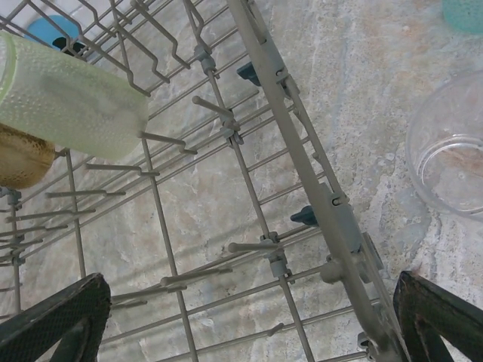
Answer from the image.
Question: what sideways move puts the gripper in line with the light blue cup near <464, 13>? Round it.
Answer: 6 in right

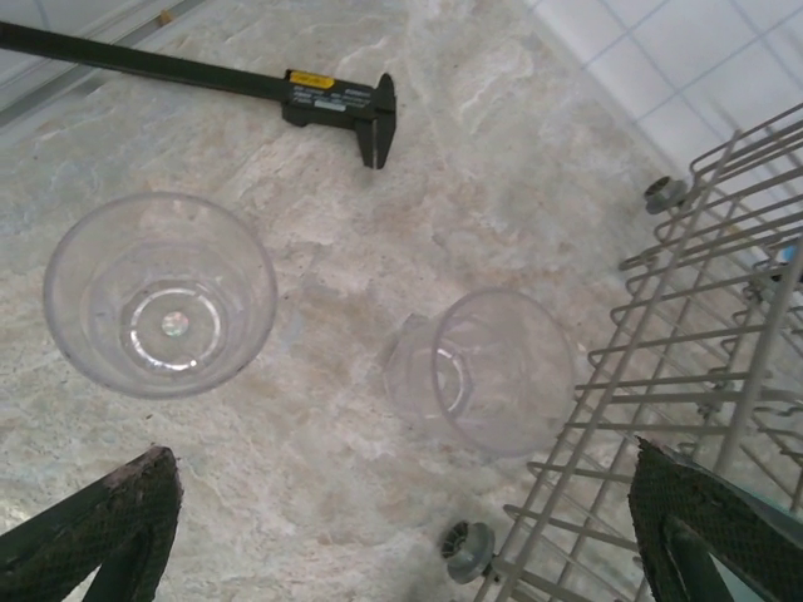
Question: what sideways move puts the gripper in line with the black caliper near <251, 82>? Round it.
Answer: 4 in left

